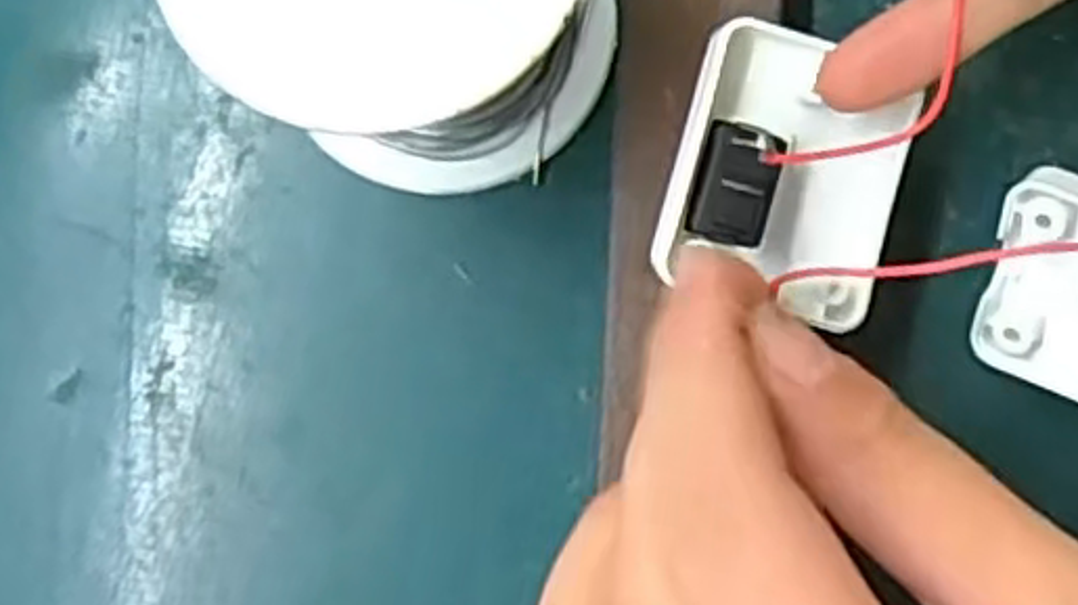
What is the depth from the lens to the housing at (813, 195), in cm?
22.6
